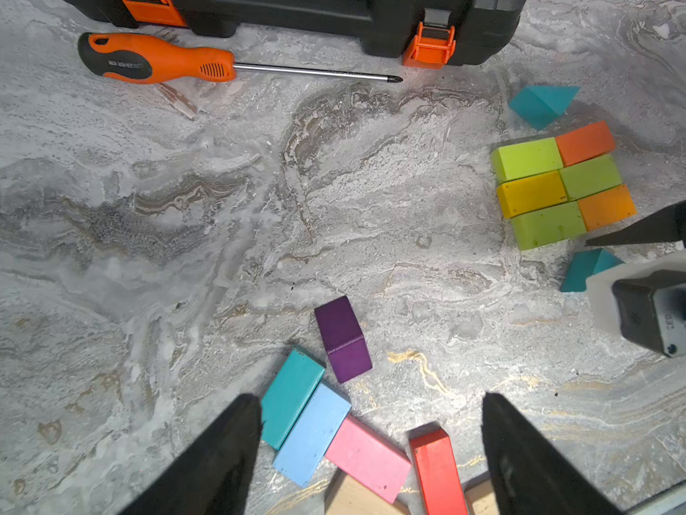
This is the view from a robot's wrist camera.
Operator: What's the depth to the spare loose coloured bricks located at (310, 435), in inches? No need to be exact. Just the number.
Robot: 9
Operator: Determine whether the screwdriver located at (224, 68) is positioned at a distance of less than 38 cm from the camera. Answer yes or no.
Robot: yes
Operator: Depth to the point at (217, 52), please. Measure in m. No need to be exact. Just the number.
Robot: 0.25
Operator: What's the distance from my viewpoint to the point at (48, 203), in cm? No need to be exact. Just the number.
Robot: 26
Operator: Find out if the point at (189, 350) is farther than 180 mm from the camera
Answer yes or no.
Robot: yes
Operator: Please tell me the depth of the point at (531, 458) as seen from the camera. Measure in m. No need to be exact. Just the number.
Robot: 0.07
